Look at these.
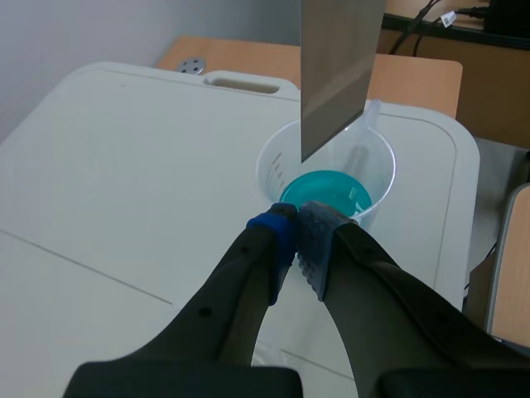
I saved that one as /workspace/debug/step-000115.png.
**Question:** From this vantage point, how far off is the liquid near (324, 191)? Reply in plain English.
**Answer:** Estimated at 288 millimeters.

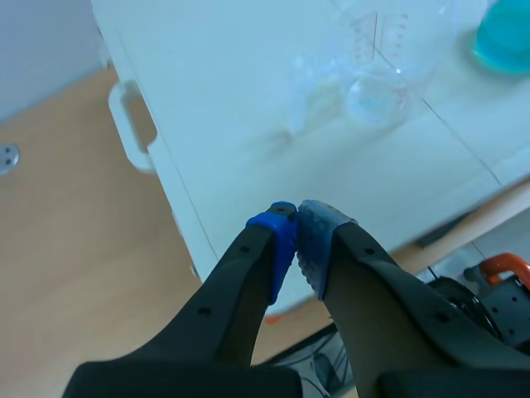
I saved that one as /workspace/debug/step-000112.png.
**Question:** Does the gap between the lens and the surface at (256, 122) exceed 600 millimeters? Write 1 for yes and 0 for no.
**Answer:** 0

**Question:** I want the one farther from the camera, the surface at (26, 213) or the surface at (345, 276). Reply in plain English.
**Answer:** It would be the surface at (26, 213).

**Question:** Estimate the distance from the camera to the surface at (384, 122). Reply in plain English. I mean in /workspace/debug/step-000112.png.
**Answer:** Its depth is about 326 millimeters.

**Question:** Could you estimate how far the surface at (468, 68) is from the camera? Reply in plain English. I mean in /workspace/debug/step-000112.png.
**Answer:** The surface at (468, 68) sits about 333 millimeters away.

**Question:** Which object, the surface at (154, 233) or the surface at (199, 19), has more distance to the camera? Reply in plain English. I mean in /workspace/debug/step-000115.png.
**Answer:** Probably the surface at (199, 19).

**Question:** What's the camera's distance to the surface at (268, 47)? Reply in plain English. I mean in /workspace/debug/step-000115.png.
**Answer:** 764 millimeters from the camera.

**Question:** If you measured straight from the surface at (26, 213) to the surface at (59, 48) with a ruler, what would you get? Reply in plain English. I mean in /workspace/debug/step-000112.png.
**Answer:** They're about 339 millimeters apart.

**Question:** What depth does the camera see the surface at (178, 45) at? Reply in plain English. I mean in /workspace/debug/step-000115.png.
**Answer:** 828 millimeters or so.

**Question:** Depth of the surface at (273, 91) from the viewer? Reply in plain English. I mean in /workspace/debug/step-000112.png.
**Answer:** Looks like 365 millimeters.

